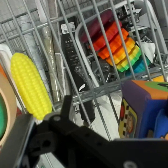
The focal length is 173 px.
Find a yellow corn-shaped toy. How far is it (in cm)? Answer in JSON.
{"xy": [30, 84], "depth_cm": 20.9}
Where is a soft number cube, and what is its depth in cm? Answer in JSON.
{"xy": [139, 104], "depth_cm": 17.4}
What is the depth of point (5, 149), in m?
0.09
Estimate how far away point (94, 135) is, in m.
0.09
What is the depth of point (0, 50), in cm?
61.2
